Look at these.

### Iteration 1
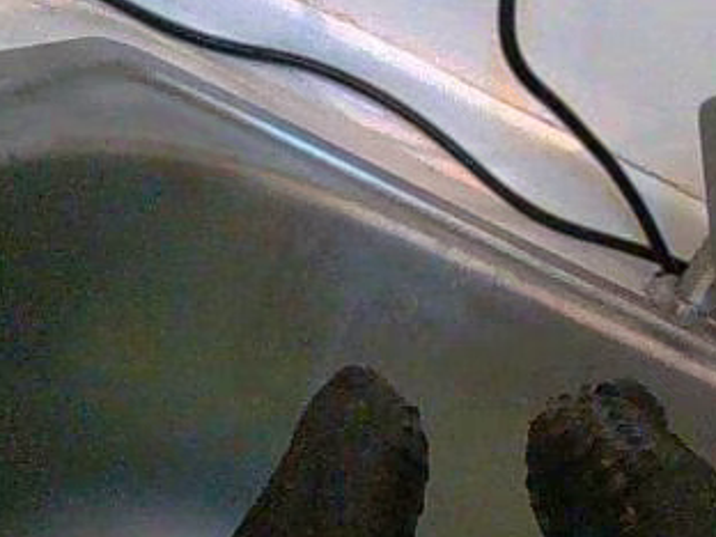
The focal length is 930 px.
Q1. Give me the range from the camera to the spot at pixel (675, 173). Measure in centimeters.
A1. 40.9 centimeters

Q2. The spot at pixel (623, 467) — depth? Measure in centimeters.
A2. 7.8 centimeters

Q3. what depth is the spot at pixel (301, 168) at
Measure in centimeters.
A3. 32.2 centimeters

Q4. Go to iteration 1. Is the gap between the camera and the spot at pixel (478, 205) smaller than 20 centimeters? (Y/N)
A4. N

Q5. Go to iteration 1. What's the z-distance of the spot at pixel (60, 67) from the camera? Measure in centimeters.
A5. 30.9 centimeters


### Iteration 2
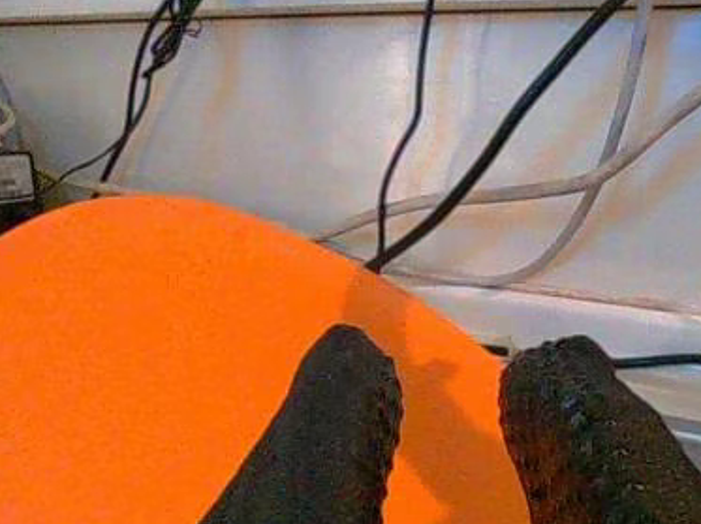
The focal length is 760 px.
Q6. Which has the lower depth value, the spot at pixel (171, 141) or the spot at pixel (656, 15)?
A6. the spot at pixel (656, 15)

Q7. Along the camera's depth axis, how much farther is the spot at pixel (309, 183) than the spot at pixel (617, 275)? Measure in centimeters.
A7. 8.6 centimeters

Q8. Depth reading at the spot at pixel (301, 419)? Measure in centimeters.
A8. 7.9 centimeters

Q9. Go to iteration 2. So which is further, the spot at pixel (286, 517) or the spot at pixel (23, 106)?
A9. the spot at pixel (23, 106)

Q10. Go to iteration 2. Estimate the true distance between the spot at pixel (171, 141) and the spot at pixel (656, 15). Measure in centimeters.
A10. 33.7 centimeters


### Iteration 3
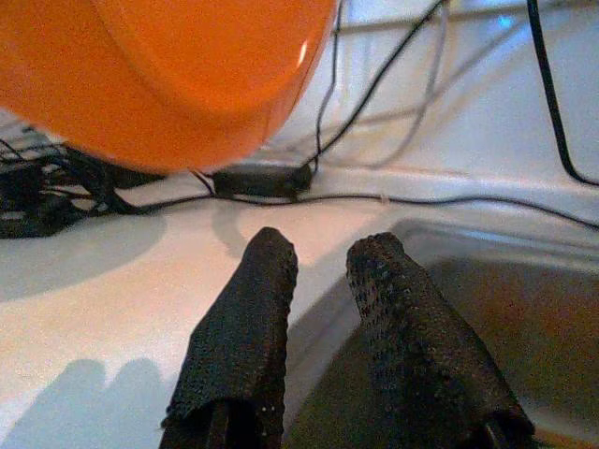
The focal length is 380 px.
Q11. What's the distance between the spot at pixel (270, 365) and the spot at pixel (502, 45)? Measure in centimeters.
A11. 40.5 centimeters


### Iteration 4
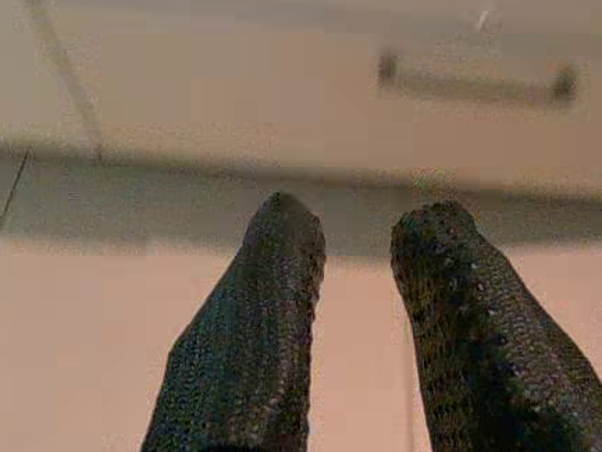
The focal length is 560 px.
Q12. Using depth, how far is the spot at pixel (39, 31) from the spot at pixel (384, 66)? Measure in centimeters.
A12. 34.3 centimeters

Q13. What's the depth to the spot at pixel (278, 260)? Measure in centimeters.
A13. 7.8 centimeters

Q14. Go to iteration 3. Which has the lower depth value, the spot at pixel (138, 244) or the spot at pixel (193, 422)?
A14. the spot at pixel (193, 422)

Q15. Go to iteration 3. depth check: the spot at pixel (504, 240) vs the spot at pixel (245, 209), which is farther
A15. the spot at pixel (245, 209)

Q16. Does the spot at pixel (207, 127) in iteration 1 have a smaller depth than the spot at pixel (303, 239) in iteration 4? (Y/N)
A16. N

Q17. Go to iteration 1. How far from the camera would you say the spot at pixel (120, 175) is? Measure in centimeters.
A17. 28.3 centimeters

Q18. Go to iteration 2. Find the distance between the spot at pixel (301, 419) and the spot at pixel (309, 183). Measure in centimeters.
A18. 42.8 centimeters

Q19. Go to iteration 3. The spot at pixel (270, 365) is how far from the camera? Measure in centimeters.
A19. 6.0 centimeters

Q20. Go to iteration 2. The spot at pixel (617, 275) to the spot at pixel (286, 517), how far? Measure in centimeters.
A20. 38.5 centimeters

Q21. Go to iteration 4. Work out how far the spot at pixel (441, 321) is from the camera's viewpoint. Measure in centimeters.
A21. 7.7 centimeters

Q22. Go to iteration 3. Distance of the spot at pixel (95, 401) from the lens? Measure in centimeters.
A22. 18.3 centimeters

